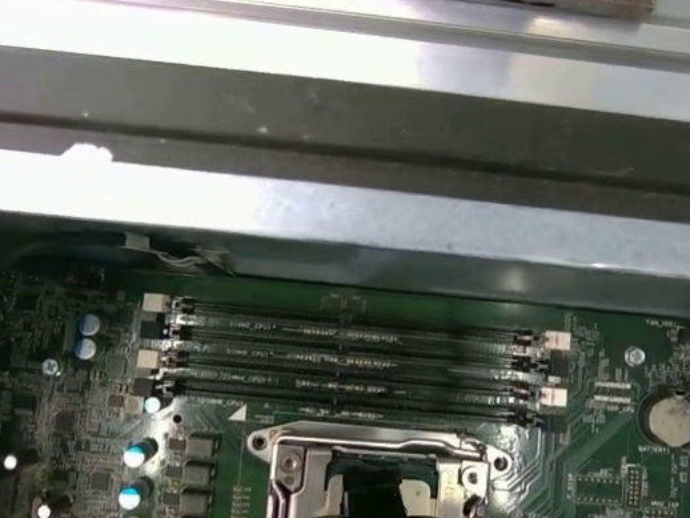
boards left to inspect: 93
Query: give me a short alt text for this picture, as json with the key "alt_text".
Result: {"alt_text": "a green computer motherboard with memory slots and a cpu socket, next to long metal rails"}
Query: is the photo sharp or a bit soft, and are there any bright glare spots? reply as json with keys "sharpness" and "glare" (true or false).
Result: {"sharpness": "a bit soft", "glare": true}
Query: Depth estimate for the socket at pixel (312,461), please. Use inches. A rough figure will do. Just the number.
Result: 8
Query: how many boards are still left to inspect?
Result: 93 boards
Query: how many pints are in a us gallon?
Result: 8 pints
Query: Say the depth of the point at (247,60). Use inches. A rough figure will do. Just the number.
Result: 9
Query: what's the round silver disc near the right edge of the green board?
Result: it's a coin cell battery.
